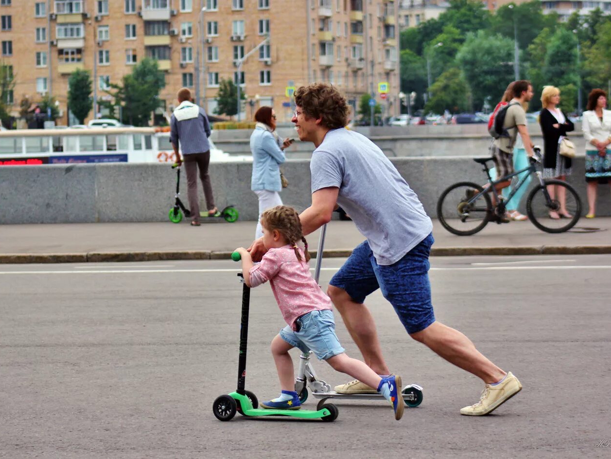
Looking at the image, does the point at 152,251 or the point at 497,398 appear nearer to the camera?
the point at 497,398

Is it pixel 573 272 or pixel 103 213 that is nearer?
pixel 573 272

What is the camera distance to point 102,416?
532 centimetres

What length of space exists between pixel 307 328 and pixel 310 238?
9269 millimetres

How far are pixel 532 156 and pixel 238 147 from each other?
158 ft

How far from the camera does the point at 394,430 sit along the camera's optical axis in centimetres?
498

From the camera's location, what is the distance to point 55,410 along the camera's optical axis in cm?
547

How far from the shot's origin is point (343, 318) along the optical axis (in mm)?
5541

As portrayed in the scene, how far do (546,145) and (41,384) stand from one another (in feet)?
34.9

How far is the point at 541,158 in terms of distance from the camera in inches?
616

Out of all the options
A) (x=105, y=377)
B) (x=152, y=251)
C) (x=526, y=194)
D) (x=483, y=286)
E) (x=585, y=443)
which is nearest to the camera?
(x=585, y=443)

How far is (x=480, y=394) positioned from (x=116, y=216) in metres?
12.1

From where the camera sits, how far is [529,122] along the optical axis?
74462mm

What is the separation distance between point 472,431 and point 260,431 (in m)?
0.97

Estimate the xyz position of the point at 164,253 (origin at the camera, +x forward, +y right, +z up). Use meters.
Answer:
(12.83, -1.67, -0.29)

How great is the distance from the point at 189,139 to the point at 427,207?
12.1 feet

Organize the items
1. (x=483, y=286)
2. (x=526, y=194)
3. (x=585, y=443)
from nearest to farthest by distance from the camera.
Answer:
(x=585, y=443) → (x=483, y=286) → (x=526, y=194)

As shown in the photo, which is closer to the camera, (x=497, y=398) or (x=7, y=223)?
(x=497, y=398)

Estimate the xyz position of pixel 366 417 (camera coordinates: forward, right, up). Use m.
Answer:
(5.26, 0.30, -0.91)

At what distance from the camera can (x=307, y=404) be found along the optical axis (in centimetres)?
558

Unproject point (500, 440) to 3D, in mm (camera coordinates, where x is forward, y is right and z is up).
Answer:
(4743, 847, -915)

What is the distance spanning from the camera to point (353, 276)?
17.9ft

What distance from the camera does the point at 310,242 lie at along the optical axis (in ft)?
45.2
